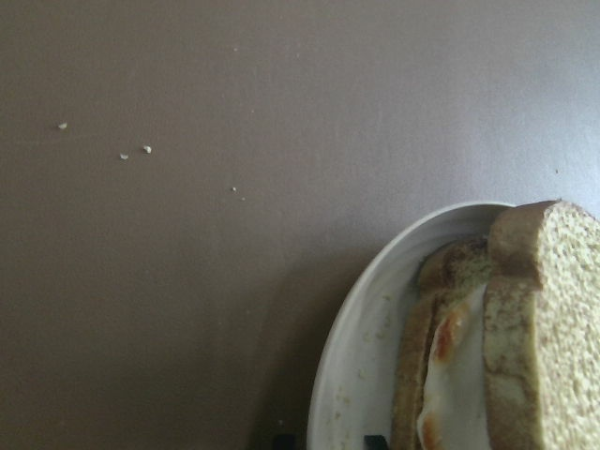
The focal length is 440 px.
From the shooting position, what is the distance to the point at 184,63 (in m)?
0.176

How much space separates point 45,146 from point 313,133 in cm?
10.6

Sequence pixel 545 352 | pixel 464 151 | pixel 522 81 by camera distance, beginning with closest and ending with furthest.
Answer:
pixel 545 352 → pixel 464 151 → pixel 522 81

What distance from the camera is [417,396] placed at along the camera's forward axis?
0.557 ft

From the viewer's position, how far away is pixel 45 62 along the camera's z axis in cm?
15.4

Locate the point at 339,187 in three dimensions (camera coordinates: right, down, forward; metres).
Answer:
(0.018, -0.018, 0.197)

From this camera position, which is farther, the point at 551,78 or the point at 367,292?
the point at 551,78

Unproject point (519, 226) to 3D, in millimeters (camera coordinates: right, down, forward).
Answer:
(81, 0, 161)

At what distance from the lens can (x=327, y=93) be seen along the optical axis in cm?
20.5

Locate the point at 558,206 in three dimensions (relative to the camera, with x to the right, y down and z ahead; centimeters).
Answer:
(9.9, -0.8, 16.8)

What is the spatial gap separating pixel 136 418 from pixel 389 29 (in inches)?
8.44

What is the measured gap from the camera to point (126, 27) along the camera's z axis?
6.66 inches

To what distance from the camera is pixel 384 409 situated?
0.178m

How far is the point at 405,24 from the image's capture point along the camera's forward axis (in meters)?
0.236

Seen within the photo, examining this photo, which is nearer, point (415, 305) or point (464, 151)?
point (415, 305)

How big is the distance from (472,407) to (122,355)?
12.2cm

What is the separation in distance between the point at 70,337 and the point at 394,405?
12.4 cm

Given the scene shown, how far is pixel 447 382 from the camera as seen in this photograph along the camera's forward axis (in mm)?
162

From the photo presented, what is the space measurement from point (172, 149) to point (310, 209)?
0.061 m

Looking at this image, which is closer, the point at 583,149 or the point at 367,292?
the point at 367,292

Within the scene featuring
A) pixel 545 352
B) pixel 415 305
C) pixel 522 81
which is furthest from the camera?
pixel 522 81

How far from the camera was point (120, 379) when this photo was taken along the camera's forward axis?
14.4cm

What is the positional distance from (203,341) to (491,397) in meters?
0.099
